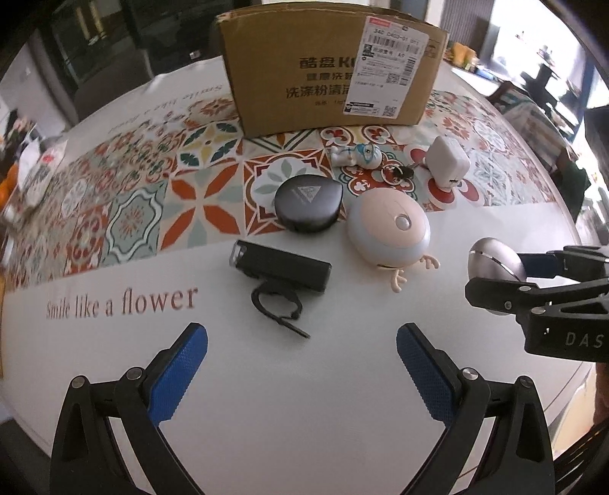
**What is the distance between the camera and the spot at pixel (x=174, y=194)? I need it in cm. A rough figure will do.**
Estimated at 22 cm.

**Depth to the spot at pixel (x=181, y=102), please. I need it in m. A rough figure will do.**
It's 0.31 m away.

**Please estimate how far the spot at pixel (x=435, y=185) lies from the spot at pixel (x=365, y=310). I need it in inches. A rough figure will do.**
Roughly 6 in in a straight line.

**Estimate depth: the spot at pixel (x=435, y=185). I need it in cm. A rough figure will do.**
Somewhere near 22 cm.

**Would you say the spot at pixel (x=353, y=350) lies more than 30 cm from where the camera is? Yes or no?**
no

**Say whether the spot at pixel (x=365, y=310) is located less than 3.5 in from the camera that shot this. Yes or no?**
no

